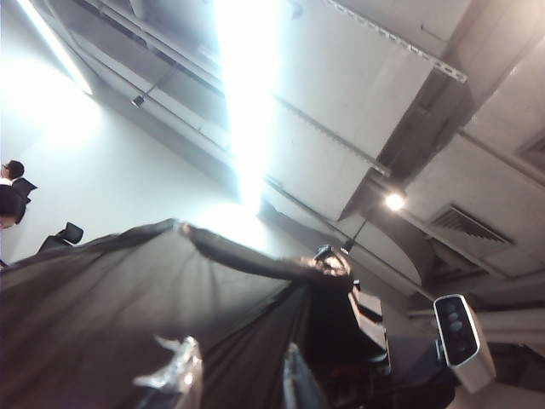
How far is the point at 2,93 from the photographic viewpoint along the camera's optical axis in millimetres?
4702

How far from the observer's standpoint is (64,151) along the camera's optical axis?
5.097 m

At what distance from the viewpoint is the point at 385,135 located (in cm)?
258.9

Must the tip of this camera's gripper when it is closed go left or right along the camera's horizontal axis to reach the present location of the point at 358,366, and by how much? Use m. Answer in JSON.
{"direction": "right", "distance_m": 0.065}

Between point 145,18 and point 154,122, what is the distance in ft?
5.959

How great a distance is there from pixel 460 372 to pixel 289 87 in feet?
8.600

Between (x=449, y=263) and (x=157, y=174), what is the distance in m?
3.868

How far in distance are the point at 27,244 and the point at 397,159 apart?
4285 millimetres

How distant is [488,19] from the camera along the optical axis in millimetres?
1931

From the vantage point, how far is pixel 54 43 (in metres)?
4.857

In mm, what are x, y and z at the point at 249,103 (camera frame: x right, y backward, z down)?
(-257, -3230, -852)

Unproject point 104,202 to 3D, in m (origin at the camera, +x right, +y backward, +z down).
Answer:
(-2.243, -4.964, -0.041)

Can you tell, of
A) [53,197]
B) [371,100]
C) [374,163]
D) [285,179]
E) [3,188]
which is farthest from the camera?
[53,197]

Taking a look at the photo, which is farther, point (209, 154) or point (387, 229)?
point (209, 154)

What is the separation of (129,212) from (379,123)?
11.857 feet

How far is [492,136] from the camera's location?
8.425ft

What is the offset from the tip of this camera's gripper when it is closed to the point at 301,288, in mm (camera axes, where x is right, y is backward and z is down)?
(24, -168, 18)

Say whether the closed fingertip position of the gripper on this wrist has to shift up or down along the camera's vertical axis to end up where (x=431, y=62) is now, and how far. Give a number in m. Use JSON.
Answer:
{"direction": "up", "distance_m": 0.694}

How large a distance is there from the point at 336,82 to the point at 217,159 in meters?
3.255

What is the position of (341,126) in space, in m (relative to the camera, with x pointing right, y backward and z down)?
(0.445, -2.773, -0.567)

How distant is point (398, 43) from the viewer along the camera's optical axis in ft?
5.914

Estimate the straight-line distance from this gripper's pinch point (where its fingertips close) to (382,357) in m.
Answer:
0.209

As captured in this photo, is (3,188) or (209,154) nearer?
(3,188)

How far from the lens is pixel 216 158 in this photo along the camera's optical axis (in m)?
5.340

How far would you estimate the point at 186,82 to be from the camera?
4788 millimetres

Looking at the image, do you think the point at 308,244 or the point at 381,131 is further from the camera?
the point at 308,244

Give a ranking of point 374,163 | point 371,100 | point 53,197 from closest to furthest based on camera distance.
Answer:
point 371,100, point 374,163, point 53,197
